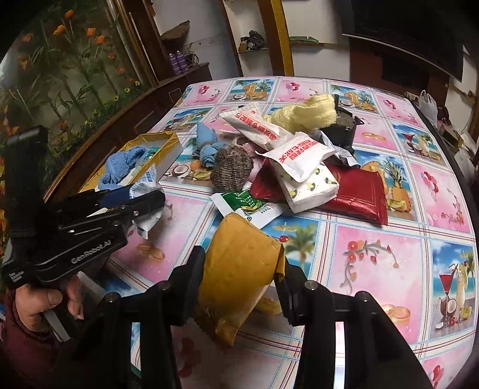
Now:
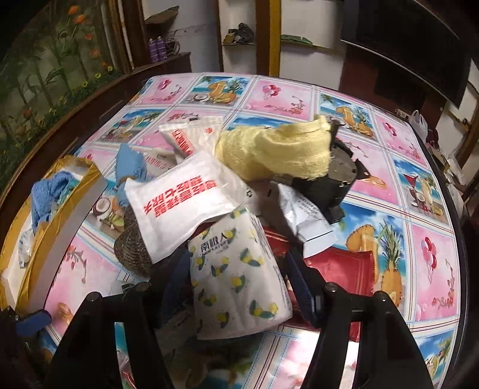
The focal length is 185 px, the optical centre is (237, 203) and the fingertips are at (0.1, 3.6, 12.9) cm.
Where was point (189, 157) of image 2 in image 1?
[255, 123]
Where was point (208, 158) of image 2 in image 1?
[267, 123]
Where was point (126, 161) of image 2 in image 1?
[204, 132]
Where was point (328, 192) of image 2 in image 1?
[340, 135]
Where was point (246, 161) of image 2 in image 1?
[289, 123]
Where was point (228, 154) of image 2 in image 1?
[276, 122]
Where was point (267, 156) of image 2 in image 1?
[301, 117]
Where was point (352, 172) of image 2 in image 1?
[352, 123]
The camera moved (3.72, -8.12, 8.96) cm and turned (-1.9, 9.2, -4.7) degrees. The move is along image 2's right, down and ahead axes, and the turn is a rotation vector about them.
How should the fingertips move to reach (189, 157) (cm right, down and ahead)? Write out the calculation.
Same point in image 1: (255, 123)
Lens distortion: too large to triangulate
Depth by eye ≈ 15.0 cm
Right of the camera ≈ -4.0 cm
Down from the camera ≈ -3.9 cm
From the fingertips = (right, down, depth) - fingertips = (-4.0, -3.9, 15.0) - (0.1, 3.6, 12.9) = (-4.1, -7.5, 2.1) cm
Between the fingers? no
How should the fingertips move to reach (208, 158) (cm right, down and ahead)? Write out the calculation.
Same point in image 1: (267, 123)
Lens distortion: too large to triangulate
Depth by eye ≈ 15.2 cm
Right of the camera = (x - centre x) × depth / focal length = (208 - 237) × 15.2 / 185 = -2.4 cm
Down from the camera = (y - centre y) × depth / focal length = (158 - 203) × 15.2 / 185 = -3.7 cm
From the fingertips = (right, down, depth) - fingertips = (-2.4, -3.7, 15.2) - (0.1, 3.6, 12.9) = (-2.5, -7.3, 2.3) cm
Between the fingers? no
